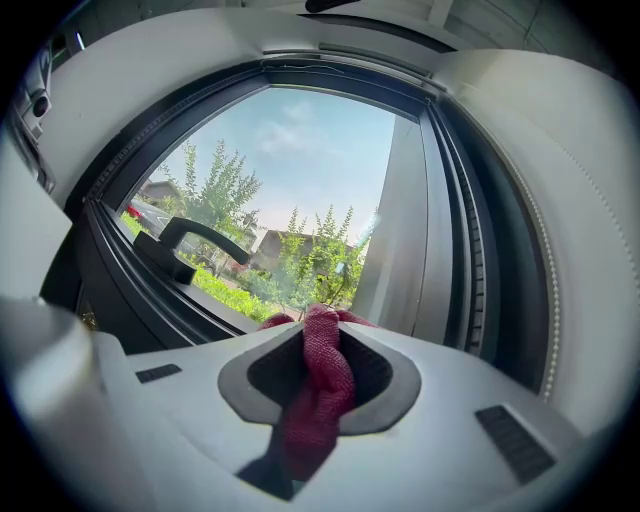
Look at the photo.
Q: Find the distance between the point at (240, 339) and the camera.
A: The distance from the camera to the point at (240, 339) is 0.070 m.
Q: Find the distance between the point at (325, 316) and the camera.
A: The distance from the camera to the point at (325, 316) is 0.096 m.
Q: Find the distance between the point at (434, 254) and the camera.
A: The distance from the camera to the point at (434, 254) is 0.175 m.
Q: Find the distance between the point at (454, 324) and the camera.
A: The distance from the camera to the point at (454, 324) is 0.110 m.
Q: Find the distance between the point at (417, 348) and the camera.
A: The distance from the camera to the point at (417, 348) is 0.060 m.
Q: Find the distance between the point at (242, 261) and the camera.
A: The distance from the camera to the point at (242, 261) is 0.136 m.
